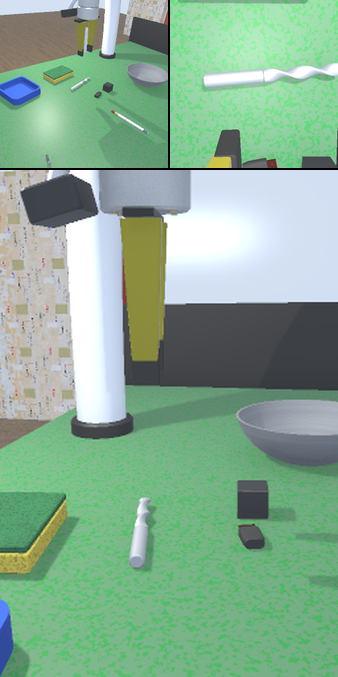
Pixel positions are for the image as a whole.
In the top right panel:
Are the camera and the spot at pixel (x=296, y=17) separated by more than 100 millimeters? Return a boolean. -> True
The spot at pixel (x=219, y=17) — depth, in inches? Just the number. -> 9.7
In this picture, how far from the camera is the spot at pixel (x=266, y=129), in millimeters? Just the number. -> 269
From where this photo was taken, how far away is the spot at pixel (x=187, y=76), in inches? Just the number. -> 10.1
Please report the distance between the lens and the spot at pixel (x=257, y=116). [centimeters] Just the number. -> 26.6
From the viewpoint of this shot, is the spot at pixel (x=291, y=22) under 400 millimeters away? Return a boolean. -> True
